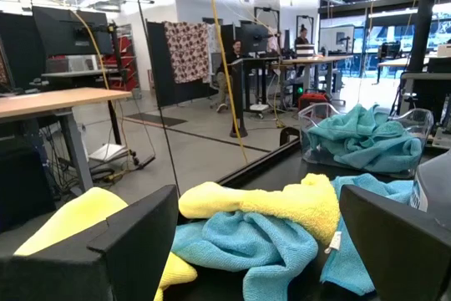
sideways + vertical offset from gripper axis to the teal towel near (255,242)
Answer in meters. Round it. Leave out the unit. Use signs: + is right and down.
[0.01, 0.14]
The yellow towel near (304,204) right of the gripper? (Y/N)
Y.
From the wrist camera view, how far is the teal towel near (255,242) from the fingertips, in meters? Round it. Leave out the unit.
0.21
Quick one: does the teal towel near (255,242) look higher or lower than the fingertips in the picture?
Lower.
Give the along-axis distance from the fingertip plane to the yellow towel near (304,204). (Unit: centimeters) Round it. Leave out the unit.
19
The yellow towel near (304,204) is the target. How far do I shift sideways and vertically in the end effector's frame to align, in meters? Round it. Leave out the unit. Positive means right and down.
[0.07, 0.11]
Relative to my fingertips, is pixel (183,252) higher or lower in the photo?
Lower.
